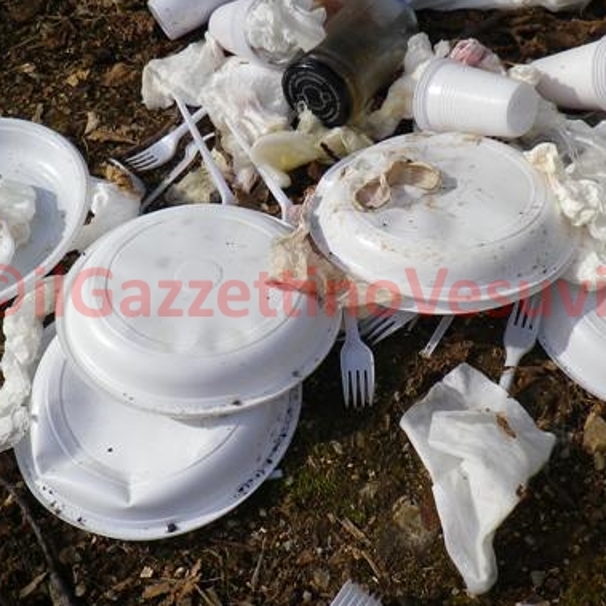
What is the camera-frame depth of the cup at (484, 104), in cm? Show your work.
Edge pixels: (412, 91), (541, 107)
True size parallel to the image plane ≈ 11.6 cm
Apparent size = √((541 − 412)² + (107 − 91)²) = 130 px
Focal length ≈ 860 px
Distance = focal length × true size ÷ apparent size = 860 × 11.6 ÷ 130 = 76.7 cm
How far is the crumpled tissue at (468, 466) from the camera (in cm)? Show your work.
Edge pixels: (425, 394), (494, 582)
True size parallel to the image plane ≈ 13.8 cm
Apparent size = √((494 − 425)² + (582 − 394)²) = 200 px
Distance = focal length × true size ÷ apparent size = 860 × 13.8 ÷ 200 = 59.3 cm
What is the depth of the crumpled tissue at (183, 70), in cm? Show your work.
Edge pixels: (141, 95), (226, 59)
True size parallel to the image plane ≈ 9.2 cm
Apparent size = √((226 − 141)² + (95 − 59)²) = 92 px
Distance = focal length × true size ÷ apparent size = 860 × 9.2 ÷ 92 = 86.0 cm
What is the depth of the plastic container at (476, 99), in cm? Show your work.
Edge pixels: (412, 92), (541, 106)
True size parallel to the image plane ≈ 11.6 cm
Apparent size = √((541 − 412)² + (106 − 92)²) = 130 px
Distance = focal length × true size ÷ apparent size = 860 × 11.6 ÷ 130 = 76.7 cm
